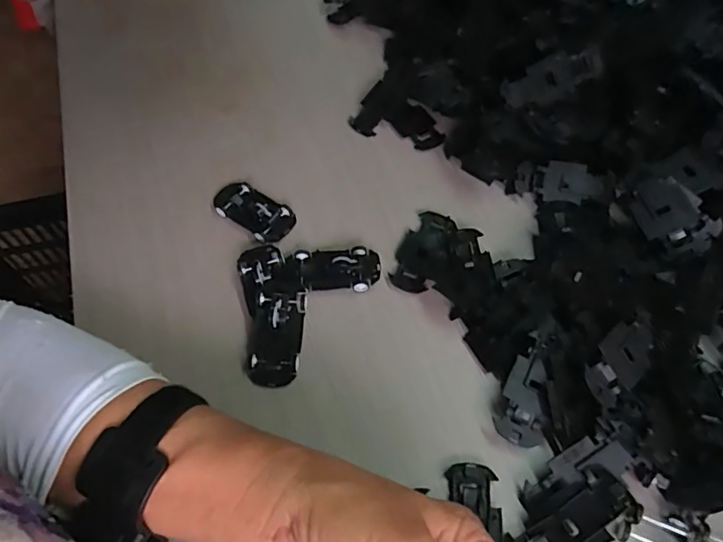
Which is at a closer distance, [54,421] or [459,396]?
[54,421]

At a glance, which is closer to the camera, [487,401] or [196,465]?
[196,465]

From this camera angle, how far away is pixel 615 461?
27.6 cm

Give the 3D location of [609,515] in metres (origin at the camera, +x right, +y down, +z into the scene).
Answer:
(0.119, 0.118, 0.265)

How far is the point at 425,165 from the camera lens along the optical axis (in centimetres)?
40.4

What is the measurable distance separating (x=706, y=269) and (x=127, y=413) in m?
0.303

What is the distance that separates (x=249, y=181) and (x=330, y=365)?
155mm

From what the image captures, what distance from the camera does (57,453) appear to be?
0.244 meters

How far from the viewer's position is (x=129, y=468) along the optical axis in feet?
0.768

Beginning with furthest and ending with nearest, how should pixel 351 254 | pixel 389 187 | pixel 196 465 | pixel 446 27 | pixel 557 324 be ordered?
1. pixel 446 27
2. pixel 389 187
3. pixel 351 254
4. pixel 557 324
5. pixel 196 465

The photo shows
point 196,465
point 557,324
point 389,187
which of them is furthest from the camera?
point 389,187

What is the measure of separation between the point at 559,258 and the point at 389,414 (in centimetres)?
13.9

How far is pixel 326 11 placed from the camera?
50.1 centimetres

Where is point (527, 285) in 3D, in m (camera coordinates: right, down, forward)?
(0.100, 0.009, 0.332)

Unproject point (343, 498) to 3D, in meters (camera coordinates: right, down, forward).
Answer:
(-0.007, 0.088, 0.209)

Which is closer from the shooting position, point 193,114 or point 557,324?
point 557,324

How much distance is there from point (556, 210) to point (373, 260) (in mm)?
129

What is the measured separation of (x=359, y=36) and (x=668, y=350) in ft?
1.176

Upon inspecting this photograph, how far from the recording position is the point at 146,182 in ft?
1.298

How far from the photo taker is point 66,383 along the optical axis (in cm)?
25.3

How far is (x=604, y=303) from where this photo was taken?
0.303 metres

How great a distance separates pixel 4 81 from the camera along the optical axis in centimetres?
150.8

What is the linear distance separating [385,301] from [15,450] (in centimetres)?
21.3
